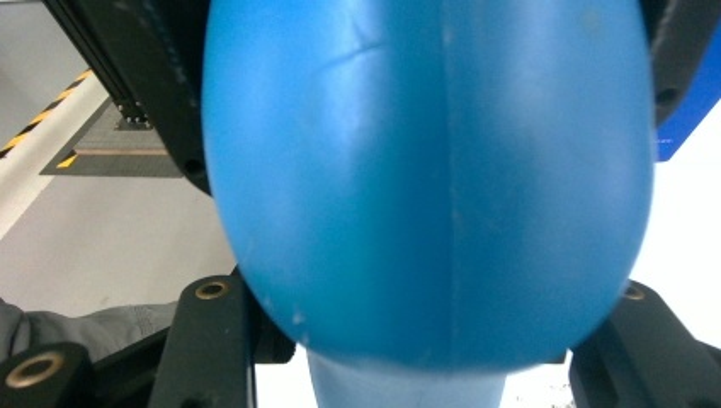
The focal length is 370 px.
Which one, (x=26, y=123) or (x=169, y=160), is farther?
(x=26, y=123)

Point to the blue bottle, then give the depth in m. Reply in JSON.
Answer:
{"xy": [425, 189], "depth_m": 0.044}

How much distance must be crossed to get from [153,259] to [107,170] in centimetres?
56.8

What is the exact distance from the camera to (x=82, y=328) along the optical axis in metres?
0.394

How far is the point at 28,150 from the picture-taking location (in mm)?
1704

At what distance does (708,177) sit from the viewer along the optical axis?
32.3cm

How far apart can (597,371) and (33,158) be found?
2.218 metres

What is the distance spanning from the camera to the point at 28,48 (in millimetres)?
2020

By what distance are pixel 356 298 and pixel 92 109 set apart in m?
2.308

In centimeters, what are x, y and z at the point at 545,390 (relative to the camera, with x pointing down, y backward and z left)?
(11.8, -23.2, -11.7)

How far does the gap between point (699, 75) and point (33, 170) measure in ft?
7.078

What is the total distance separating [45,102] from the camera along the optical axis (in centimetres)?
204.1

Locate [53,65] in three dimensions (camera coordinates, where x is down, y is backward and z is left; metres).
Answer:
(-0.801, -2.126, 1.774)

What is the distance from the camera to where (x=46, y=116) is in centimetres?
187.1

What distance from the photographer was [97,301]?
3.681 feet

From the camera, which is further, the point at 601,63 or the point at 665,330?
the point at 665,330

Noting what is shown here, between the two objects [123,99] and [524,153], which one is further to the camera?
[123,99]

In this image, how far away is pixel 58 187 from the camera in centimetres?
147.4
